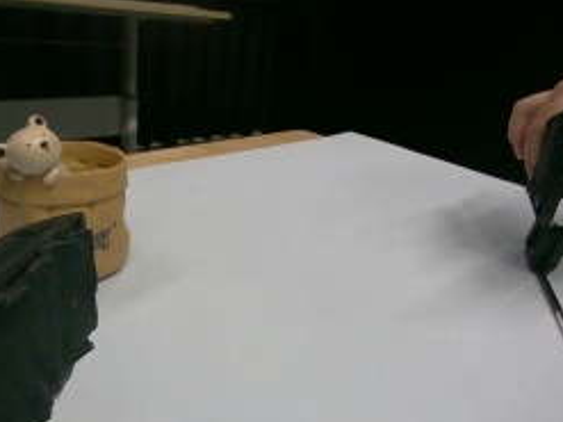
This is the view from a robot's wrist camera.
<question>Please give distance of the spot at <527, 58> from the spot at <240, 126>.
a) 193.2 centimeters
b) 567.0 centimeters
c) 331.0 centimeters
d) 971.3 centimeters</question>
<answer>a</answer>
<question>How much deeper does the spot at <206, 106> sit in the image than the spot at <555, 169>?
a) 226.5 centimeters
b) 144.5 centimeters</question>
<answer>a</answer>
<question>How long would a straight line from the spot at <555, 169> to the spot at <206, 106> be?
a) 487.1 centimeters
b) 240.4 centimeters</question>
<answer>b</answer>
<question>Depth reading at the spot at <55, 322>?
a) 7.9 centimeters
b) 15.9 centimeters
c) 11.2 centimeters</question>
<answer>a</answer>
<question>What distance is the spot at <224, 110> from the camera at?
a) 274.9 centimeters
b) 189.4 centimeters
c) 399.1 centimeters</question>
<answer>a</answer>
